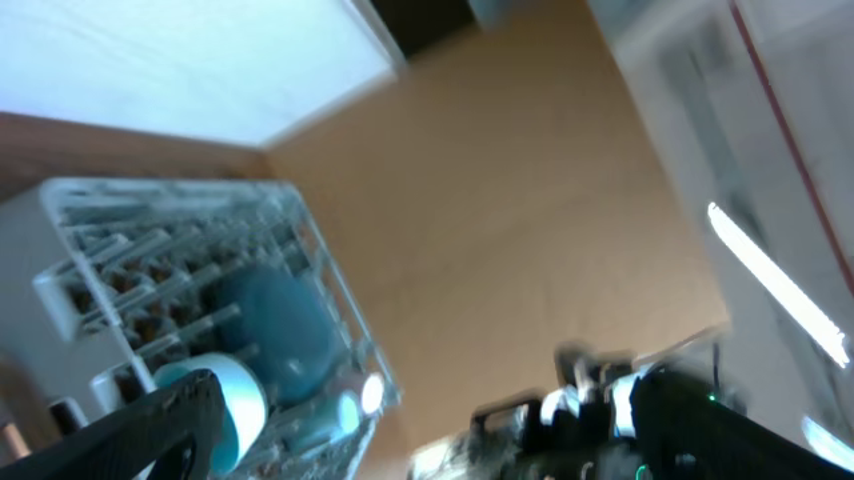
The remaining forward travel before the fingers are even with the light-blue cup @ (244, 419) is 212mm.
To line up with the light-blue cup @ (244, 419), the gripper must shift left.
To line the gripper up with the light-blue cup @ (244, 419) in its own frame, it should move 170mm left and 249mm down.
